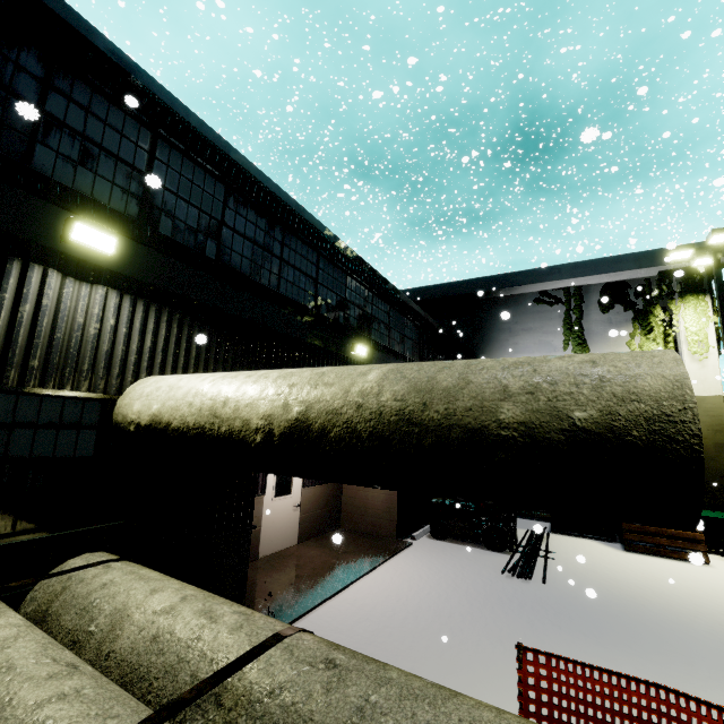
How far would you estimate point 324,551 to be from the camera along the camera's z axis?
9.60 m

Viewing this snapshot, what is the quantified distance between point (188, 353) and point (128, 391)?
1014 millimetres

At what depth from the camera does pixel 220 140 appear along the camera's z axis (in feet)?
18.9

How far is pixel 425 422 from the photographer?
2434mm

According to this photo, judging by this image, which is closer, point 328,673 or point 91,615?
point 328,673

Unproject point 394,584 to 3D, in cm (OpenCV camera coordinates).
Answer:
(71, 487, 793)

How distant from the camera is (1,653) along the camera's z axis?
2.21 m

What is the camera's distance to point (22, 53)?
12.7 feet

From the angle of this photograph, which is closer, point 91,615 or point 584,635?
point 91,615

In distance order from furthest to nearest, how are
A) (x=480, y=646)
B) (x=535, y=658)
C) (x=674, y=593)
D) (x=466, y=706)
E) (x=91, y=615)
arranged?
(x=674, y=593) > (x=480, y=646) > (x=535, y=658) > (x=91, y=615) > (x=466, y=706)

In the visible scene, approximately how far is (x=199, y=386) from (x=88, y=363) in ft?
4.83

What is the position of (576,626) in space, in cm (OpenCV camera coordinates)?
(386, 475, 652)

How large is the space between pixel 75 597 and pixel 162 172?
17.1ft

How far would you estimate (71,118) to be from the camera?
4250mm

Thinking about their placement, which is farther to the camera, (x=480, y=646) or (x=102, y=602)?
(x=480, y=646)

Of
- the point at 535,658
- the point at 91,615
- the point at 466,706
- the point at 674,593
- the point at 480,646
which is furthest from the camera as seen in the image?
the point at 674,593

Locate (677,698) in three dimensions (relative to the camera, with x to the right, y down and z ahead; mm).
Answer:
(2727, 2913, 3133)

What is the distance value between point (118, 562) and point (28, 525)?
3.35 feet

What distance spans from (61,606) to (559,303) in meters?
18.3

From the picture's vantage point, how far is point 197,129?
543 cm

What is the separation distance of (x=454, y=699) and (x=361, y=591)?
20.5 feet

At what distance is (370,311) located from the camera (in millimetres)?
10555

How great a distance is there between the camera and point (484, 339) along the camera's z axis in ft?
58.6
